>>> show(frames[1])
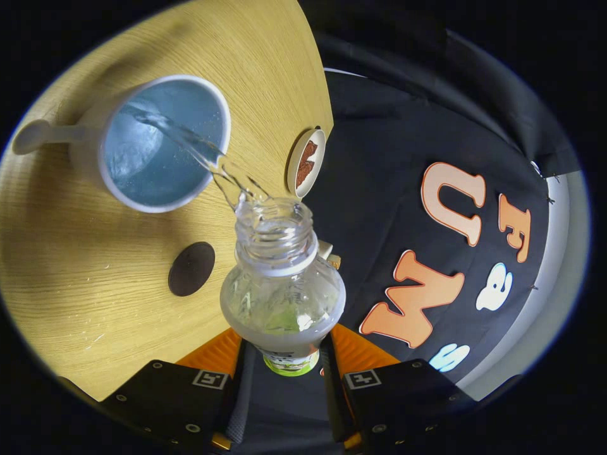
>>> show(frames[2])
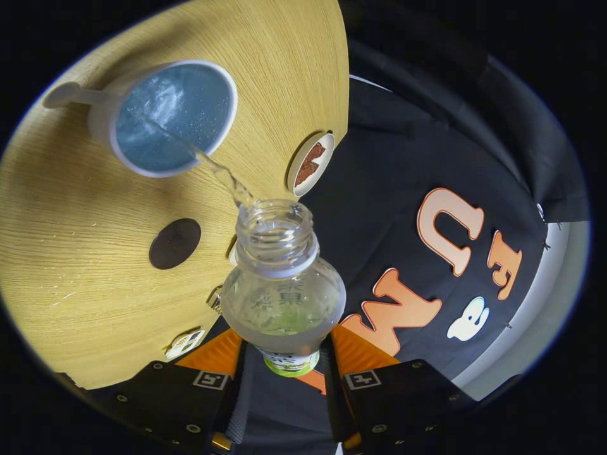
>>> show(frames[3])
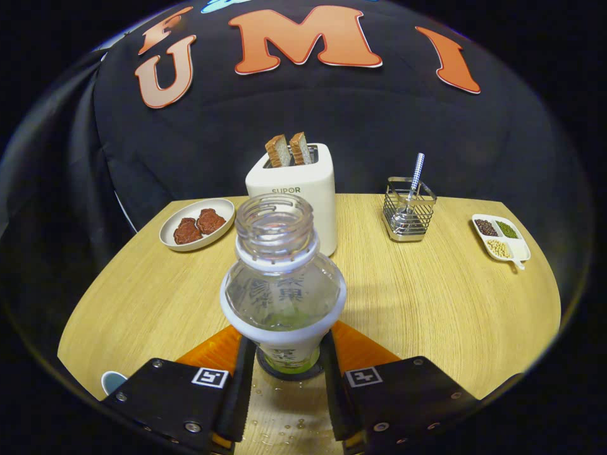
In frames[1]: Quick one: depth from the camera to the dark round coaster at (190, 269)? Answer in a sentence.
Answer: It's about 31.5 centimeters away.
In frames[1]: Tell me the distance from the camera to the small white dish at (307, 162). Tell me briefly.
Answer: Looks like 58.3 centimeters.
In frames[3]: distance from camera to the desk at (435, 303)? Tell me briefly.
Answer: 23.6 centimeters.
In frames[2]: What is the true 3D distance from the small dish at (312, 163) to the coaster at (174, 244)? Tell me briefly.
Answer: roughly 44.0 centimeters
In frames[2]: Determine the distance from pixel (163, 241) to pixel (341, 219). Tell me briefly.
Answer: Just about 55.4 centimeters.
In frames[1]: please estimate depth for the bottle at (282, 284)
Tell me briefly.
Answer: Depth: 8.4 centimeters.
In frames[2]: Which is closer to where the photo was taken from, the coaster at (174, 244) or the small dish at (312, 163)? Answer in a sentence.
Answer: The closer one is the coaster.
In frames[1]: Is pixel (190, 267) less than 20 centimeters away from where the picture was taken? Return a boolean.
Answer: false
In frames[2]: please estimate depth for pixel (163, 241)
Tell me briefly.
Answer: 28.8 centimeters, roughly.
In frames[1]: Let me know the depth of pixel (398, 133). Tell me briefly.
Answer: About 70.4 centimeters from the camera.
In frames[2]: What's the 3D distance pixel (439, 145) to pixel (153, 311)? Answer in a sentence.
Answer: It's about 121.0 centimeters.
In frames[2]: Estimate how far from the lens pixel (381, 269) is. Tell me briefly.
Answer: Depth: 65.5 centimeters.
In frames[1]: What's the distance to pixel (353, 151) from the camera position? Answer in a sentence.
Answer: It's about 72.4 centimeters away.
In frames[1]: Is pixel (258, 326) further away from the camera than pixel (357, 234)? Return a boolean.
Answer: false
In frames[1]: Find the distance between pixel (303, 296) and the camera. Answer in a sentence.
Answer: It's roughly 8.5 centimeters from the lens.
